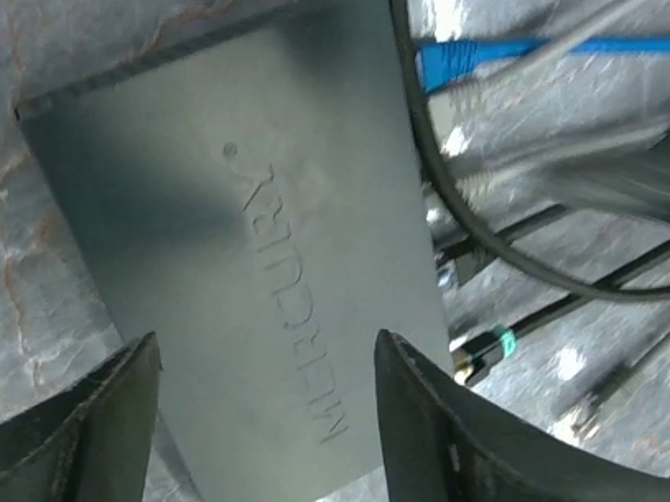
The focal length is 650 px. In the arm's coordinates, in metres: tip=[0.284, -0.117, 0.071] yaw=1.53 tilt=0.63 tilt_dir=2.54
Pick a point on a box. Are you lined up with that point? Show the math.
Box: at (231, 219)
Where the gripper would land if lowered vertically: (218, 291)
Error right in the picture ≈ 0.004 m
Error up in the picture ≈ 0.021 m
Picture right, in the arm's axes = (cos(yaw), sin(yaw)) = (cos(1.53), sin(1.53)) = (0.041, 0.999)
Picture up, in the arm's axes = (-sin(yaw), cos(yaw)) = (-0.999, 0.041)
Move = error right × picture right + error up × picture up = 0.004 × (0.041, 0.999) + 0.021 × (-0.999, 0.041) = (-0.021, 0.005) m
New position = tip + move = (0.284, -0.117) + (-0.021, 0.005) = (0.263, -0.112) m
Distance to move = √((-0.021)² + 0.005²) = 0.022 m
Lined up (within 0.02 m)? 0.022 ≥ 0.02, so no
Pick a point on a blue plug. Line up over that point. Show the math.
Blue plug: at (458, 61)
Where the gripper would land if lowered vertically: (218, 291)
Error right in the picture ≈ 0.082 m
Error up in the picture ≈ 0.060 m
Picture right, in the arm's axes = (cos(yaw), sin(yaw)) = (cos(1.53), sin(1.53)) = (0.041, 0.999)
Picture up, in the arm's axes = (-sin(yaw), cos(yaw)) = (-0.999, 0.041)
Move = error right × picture right + error up × picture up = 0.082 × (0.041, 0.999) + 0.060 × (-0.999, 0.041) = (-0.057, 0.084) m
New position = tip + move = (0.284, -0.117) + (-0.057, 0.084) = (0.227, -0.033) m
Distance to move = √((-0.057)² + 0.084²) = 0.102 m
Lined up before moving (within 0.02 m)? 0.102 ≥ 0.02, so no
